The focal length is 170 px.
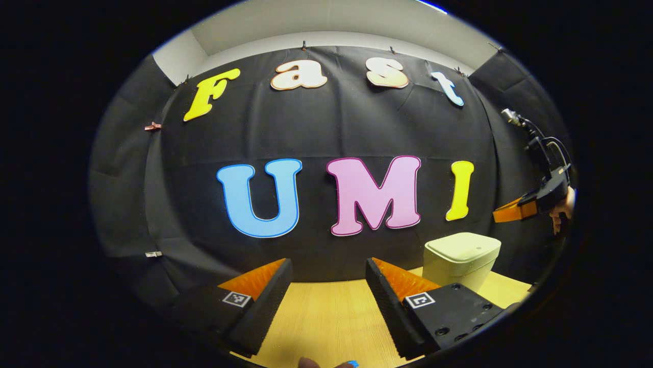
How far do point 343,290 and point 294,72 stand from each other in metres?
1.097

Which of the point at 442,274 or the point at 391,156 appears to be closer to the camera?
the point at 442,274

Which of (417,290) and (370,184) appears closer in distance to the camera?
(417,290)

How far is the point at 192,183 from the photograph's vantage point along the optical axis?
51.9 centimetres

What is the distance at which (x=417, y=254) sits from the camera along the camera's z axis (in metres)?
0.593

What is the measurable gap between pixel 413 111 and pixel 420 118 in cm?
4.7

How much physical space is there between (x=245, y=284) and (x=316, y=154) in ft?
1.656

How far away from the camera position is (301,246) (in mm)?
572

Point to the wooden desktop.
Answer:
(331, 317)

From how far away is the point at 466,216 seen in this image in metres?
0.539

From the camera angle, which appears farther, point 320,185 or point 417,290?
point 320,185

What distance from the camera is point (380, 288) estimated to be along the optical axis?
0.281 feet

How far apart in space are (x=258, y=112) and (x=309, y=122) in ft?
0.706

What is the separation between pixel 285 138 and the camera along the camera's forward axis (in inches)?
21.21

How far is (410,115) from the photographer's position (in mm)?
545

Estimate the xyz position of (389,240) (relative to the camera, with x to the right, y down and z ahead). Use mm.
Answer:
(242, 237, 580)

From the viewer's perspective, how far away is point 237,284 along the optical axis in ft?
0.254

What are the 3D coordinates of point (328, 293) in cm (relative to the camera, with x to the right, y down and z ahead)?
(0.1, 49.6, 54.9)
